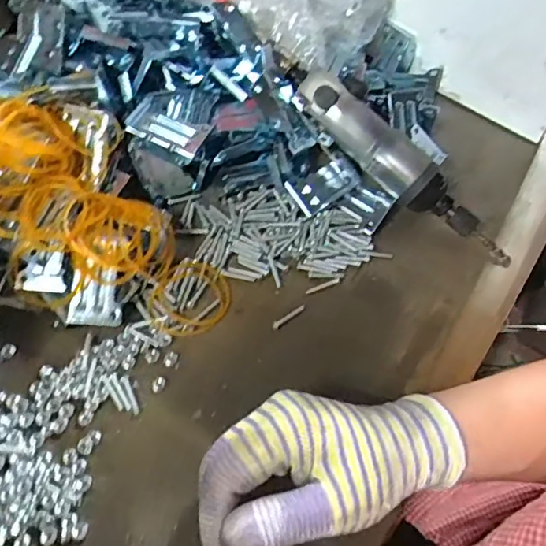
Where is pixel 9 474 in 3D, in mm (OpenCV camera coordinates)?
(-160, 123, 335)

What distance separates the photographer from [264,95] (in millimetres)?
411

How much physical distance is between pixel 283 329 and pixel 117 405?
0.123 metres

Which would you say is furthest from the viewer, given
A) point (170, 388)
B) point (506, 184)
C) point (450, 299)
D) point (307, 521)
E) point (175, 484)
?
point (506, 184)

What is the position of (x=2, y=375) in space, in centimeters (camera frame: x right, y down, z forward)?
(-18.5, 7.0, 37.6)

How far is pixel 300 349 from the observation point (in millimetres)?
387

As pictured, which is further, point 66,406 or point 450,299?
point 450,299

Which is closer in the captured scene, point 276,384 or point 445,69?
point 276,384

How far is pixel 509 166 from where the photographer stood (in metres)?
0.487

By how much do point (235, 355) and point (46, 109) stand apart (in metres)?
0.224

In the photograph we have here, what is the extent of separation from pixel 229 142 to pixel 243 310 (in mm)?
139

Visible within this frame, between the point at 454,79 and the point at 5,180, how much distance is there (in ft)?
1.307

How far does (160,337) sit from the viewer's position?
0.385m

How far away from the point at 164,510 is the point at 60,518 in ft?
0.198

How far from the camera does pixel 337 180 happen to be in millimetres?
449

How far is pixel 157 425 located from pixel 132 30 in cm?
29.3

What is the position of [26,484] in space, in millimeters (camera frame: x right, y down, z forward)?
(-149, 127, 332)

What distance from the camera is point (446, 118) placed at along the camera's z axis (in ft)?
1.683

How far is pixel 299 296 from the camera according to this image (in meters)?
0.410

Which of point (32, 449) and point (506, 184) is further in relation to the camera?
point (506, 184)

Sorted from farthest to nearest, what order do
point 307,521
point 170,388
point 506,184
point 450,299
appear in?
1. point 506,184
2. point 450,299
3. point 170,388
4. point 307,521

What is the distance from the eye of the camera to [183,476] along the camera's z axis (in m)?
0.336

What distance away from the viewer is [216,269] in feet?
1.367
